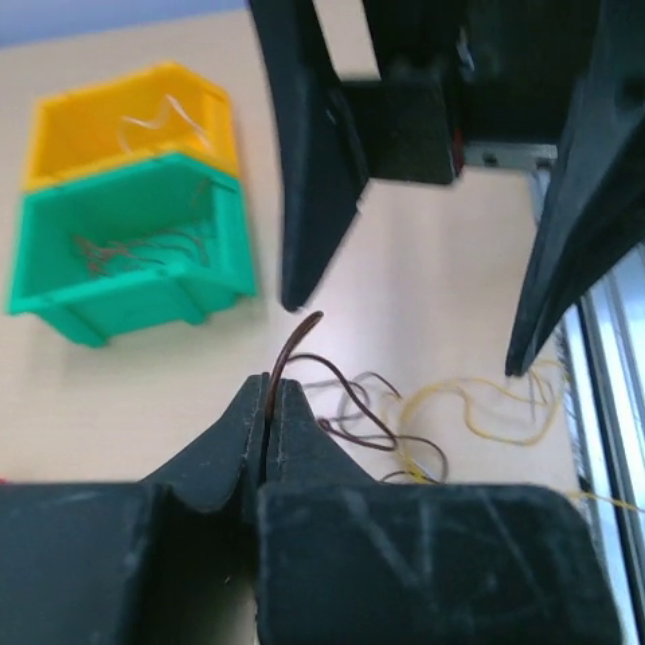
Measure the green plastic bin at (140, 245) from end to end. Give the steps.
Real size: about 18.6 cm
Edges: (12, 278), (247, 224)
Apparent size = sqrt((247 - 12)^2 + (278 - 224)^2) = 241 px
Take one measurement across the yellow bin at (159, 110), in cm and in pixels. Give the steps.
Real size: about 18.0 cm
Edges: (34, 131), (231, 118)
Apparent size = sqrt((231 - 34)^2 + (131 - 118)^2) = 197 px
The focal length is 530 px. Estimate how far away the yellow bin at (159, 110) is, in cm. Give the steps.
Depth = focal length * real size / apparent size = 530 * 18.0 / 197 = 48.4 cm
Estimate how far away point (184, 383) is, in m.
0.419
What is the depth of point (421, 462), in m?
0.357
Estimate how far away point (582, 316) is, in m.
0.390
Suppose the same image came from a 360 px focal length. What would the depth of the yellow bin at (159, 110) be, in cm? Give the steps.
Depth = focal length * real size / apparent size = 360 * 18.0 / 197 = 32.9 cm
